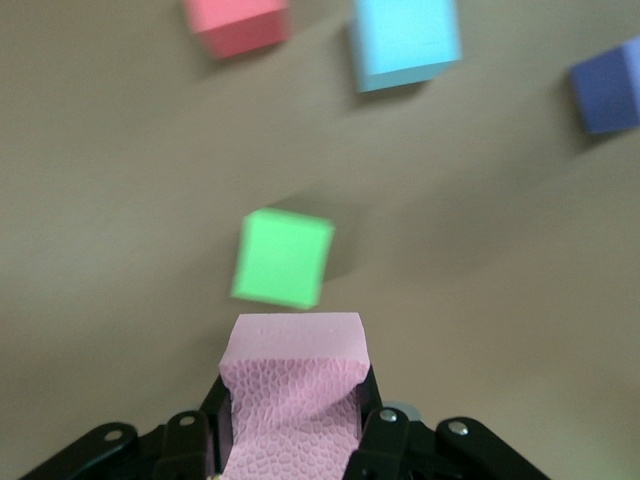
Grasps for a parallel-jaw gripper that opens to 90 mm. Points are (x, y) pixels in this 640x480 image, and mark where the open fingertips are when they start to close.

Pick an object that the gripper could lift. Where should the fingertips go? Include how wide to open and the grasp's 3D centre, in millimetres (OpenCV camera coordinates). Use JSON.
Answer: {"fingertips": [[234, 244], [332, 262]], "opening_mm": 80, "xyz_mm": [-31, 10, 315]}

